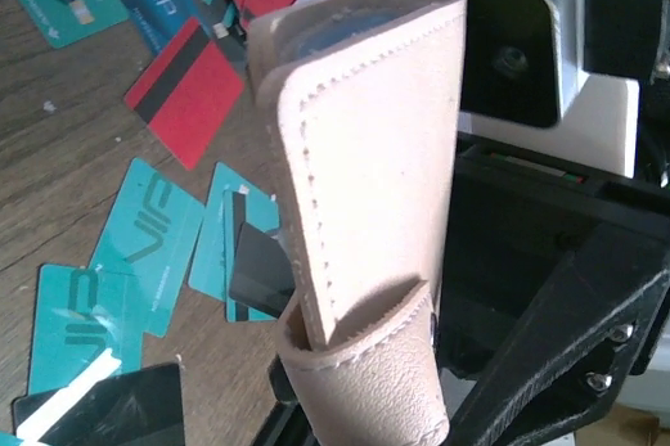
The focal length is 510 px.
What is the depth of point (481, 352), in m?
0.16
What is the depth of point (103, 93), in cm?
25.8
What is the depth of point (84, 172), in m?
0.25
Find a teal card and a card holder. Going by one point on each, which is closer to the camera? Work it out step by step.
Teal card: pixel (154, 220), depth ≈ 27.9 cm
Card holder: pixel (358, 71), depth ≈ 6.0 cm
Compare the depths: 6.0 < 27.9
Closer: card holder
